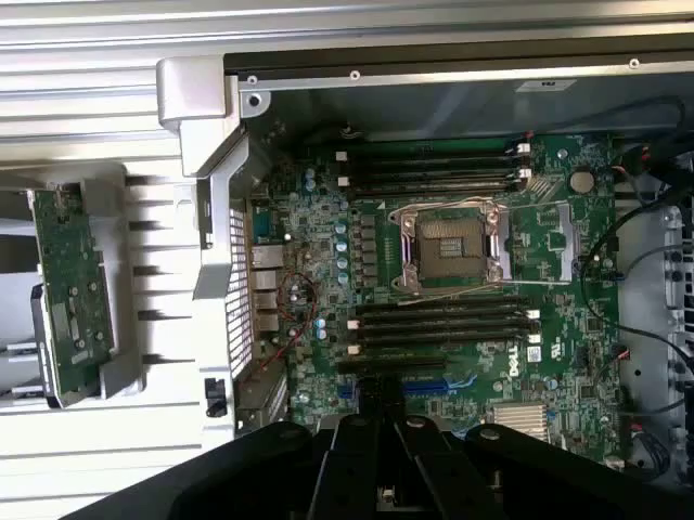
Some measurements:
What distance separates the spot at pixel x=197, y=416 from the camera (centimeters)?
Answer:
The spot at pixel x=197, y=416 sits about 37.9 cm away.
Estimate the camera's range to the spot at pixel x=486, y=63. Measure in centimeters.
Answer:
The spot at pixel x=486, y=63 sits about 21.0 cm away.
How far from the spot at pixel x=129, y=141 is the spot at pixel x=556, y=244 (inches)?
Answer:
Looks like 14.9 in.
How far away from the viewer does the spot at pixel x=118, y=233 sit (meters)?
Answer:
The depth is 0.368 m.
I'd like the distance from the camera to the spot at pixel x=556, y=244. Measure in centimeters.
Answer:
Close to 35.8 cm.
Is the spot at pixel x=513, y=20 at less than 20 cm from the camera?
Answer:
no
